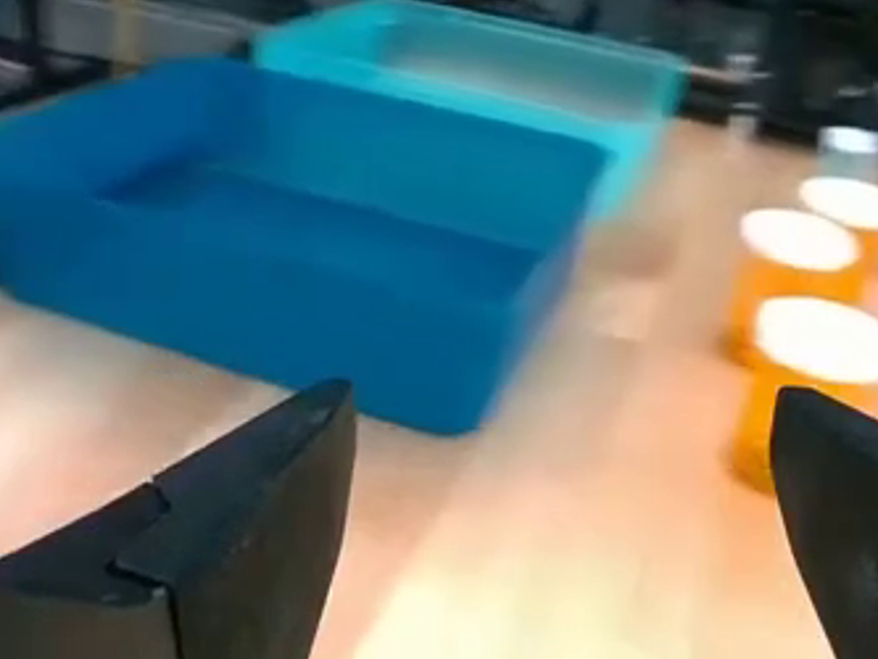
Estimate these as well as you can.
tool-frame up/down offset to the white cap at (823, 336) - 0.071 m down
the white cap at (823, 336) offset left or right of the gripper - 0.112 m right
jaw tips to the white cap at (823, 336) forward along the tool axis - 0.190 m
